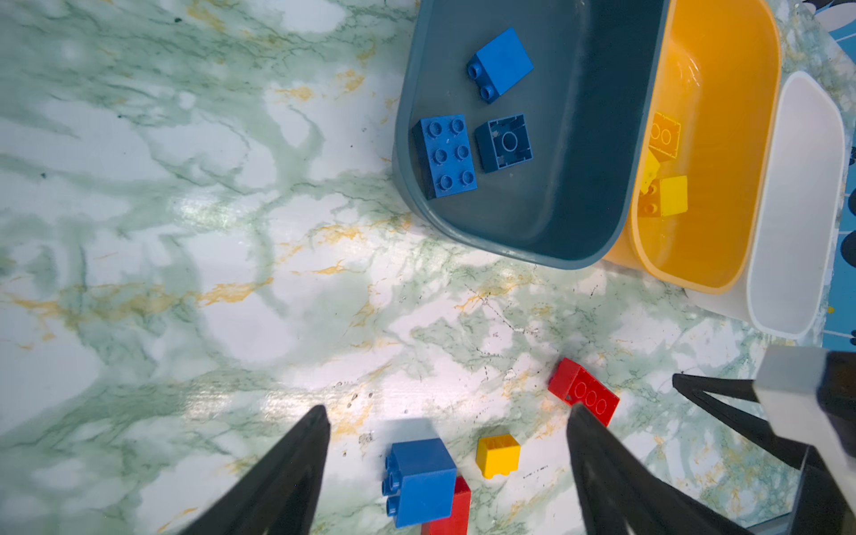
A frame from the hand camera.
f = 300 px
**Question:** If a spotlight sweeping sideways lit the small red lego at (575, 385) first and then the blue brick at (417, 485), which way was it moving, right or left?
A) right
B) left
**Answer:** B

**Question:** If you cut the photo vertically between the small red lego at (575, 385) and the blue brick at (417, 485), would the blue brick at (417, 485) be on the left-hand piece?
A) no
B) yes
**Answer:** B

**Question:** Suppose the photo is turned upside down. Does the blue brick at (417, 485) end up nearer the top than the small red lego at (575, 385)?
A) yes
B) no
**Answer:** A

